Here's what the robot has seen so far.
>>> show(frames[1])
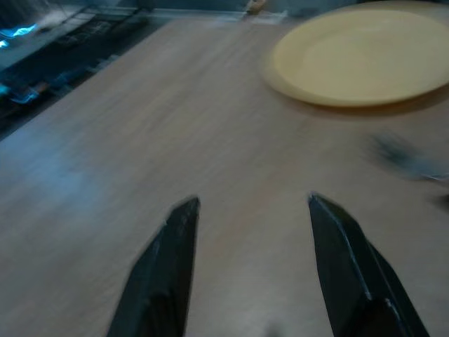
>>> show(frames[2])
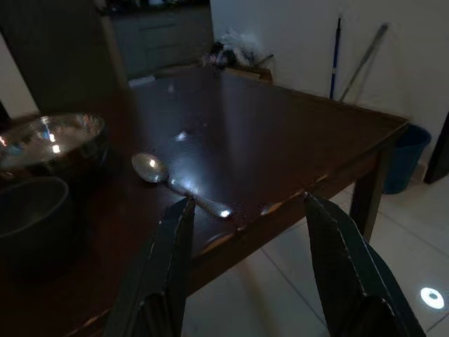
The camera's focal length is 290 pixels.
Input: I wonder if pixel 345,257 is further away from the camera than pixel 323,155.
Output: nope
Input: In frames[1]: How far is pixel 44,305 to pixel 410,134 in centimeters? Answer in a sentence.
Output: The distance separating pixel 44,305 and pixel 410,134 is roughly 33.1 cm.
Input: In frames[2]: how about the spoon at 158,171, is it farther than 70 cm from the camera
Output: nope
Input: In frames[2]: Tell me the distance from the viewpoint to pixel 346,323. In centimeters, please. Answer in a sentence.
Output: From the lens, pixel 346,323 is about 7.4 cm away.
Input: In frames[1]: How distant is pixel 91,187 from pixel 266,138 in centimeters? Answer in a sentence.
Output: The segment joining pixel 266,138 and pixel 91,187 has a length of 19.2 cm.
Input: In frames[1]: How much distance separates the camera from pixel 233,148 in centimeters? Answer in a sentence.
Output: From the lens, pixel 233,148 is about 29.1 cm away.
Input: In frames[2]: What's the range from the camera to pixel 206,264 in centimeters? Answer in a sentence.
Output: Looking through the camera, pixel 206,264 is about 31.2 cm away.
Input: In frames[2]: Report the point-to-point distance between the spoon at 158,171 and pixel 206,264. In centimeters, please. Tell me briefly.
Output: Straight-line distance, the spoon at 158,171 to pixel 206,264: 16.0 cm.
